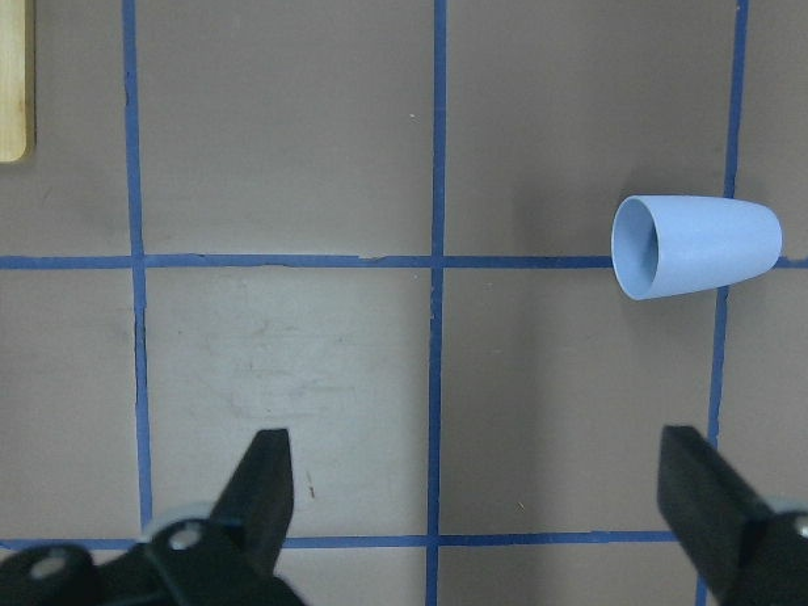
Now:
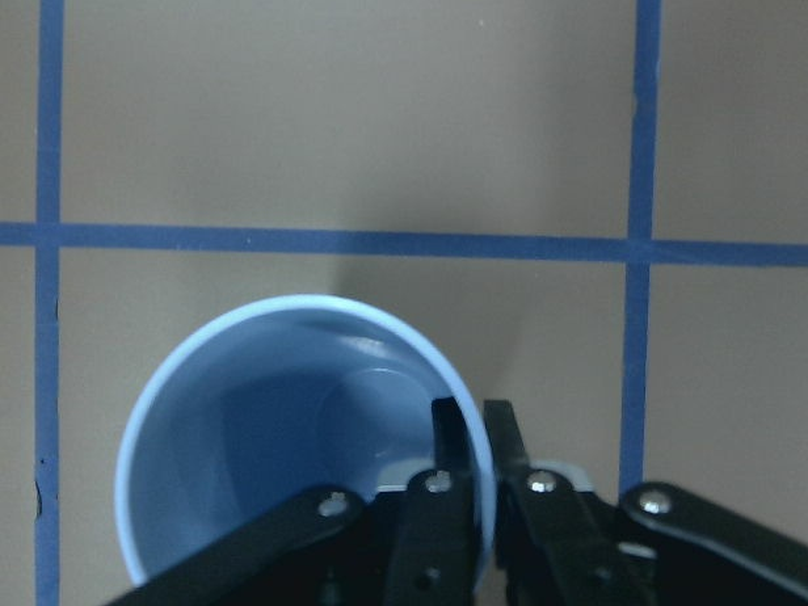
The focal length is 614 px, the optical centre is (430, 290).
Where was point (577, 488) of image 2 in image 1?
on the gripper
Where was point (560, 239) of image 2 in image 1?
out of view
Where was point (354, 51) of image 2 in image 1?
out of view
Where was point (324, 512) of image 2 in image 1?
on the gripper
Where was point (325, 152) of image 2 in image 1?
out of view
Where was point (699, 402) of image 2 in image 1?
[335, 30]
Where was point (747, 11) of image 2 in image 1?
out of view
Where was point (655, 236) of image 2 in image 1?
out of view
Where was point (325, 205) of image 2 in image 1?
out of view
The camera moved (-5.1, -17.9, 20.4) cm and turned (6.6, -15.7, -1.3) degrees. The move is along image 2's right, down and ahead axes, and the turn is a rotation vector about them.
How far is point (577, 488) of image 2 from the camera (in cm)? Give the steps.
Same point in image 1: it moves with the camera, so can't triangulate
Depth ≈ 11.5 cm
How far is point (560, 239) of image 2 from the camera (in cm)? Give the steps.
Same point in image 1: out of view, so can't triangulate
Depth ≈ 24.6 cm
